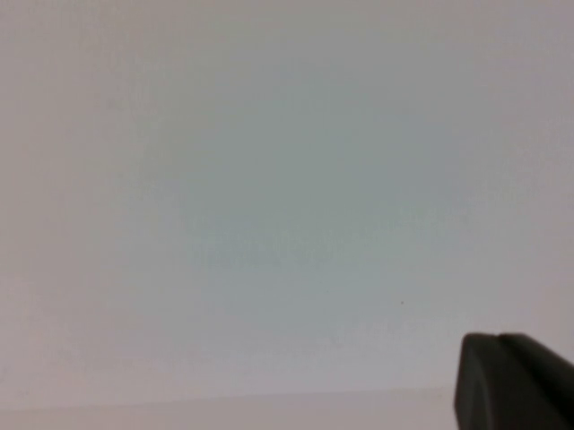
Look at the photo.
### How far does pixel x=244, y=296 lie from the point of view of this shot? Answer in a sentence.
It's roughly 22.2 in from the lens.

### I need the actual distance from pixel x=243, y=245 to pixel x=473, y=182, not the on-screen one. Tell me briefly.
Roughly 9.3 in.

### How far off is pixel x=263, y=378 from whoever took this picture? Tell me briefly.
Close to 23.3 in.

